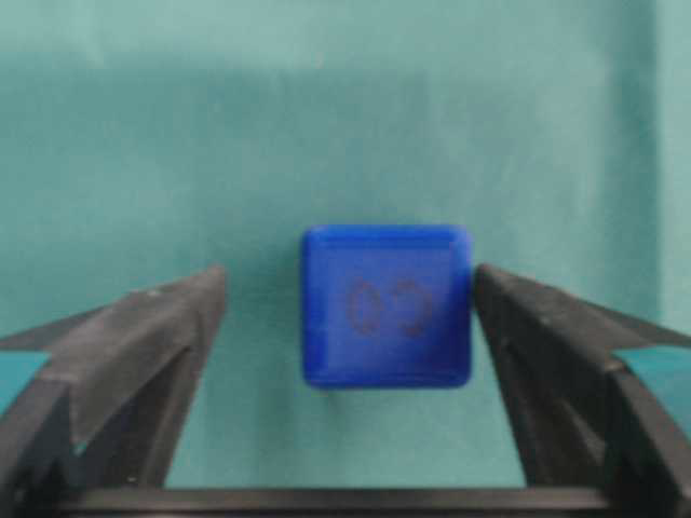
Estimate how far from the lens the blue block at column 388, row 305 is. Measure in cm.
About 15.3 cm
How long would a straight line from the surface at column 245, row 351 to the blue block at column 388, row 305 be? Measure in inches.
About 2.2 in
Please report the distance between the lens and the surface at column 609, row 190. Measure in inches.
About 7.6 in
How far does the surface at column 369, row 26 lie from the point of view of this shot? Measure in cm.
About 19.5 cm
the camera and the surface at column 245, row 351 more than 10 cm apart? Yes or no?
Yes
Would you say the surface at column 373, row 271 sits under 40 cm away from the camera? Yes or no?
Yes
